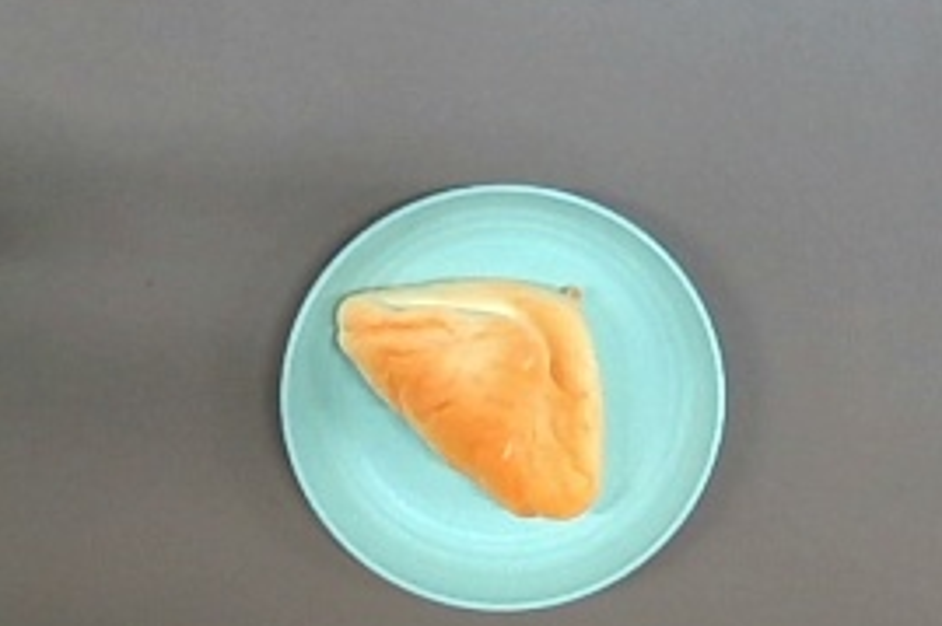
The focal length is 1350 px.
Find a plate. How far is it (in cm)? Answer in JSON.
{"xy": [383, 491], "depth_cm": 62.3}
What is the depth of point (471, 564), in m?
0.63
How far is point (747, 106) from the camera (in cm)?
61.2
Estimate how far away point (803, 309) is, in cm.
62.9
